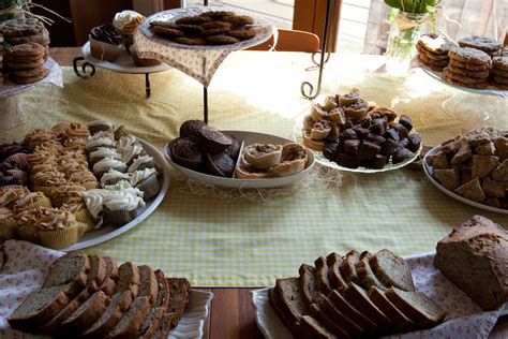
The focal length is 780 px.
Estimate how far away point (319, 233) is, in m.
1.366
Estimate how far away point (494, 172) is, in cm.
140.6
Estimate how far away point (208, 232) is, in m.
1.353
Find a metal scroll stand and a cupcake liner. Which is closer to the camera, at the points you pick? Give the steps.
Metal scroll stand: pixel (92, 73), depth ≈ 190.0 cm
Cupcake liner: pixel (62, 236), depth ≈ 125.7 cm
Comparison: 125.7 < 190.0
Answer: cupcake liner
